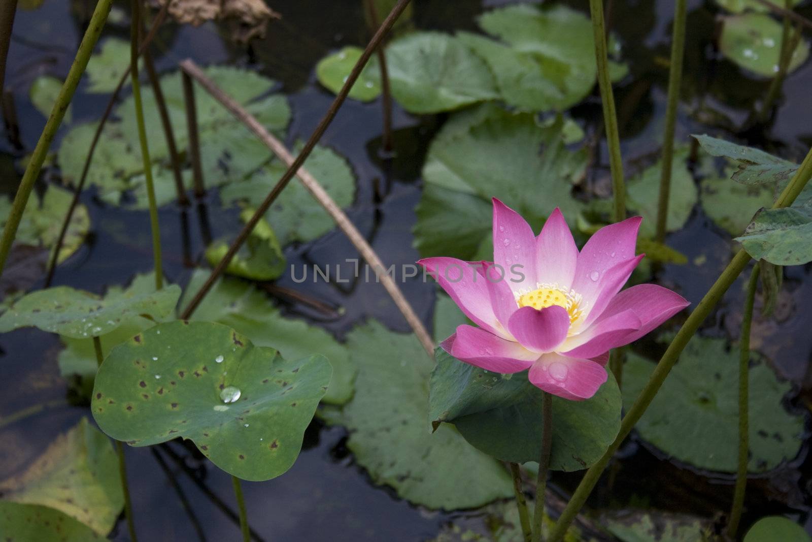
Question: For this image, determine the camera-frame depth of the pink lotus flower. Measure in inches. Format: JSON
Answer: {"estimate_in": 25.8}

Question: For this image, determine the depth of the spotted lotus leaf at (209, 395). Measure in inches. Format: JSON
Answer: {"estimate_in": 28.4}

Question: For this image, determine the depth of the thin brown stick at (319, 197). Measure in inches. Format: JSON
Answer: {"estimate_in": 37.7}

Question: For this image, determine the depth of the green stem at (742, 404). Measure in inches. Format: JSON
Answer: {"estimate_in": 30.7}

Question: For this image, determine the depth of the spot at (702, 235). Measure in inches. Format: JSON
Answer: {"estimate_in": 43.0}

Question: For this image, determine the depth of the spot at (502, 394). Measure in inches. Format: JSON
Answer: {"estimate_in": 25.4}

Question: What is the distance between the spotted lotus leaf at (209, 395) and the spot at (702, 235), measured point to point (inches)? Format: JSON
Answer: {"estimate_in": 24.6}

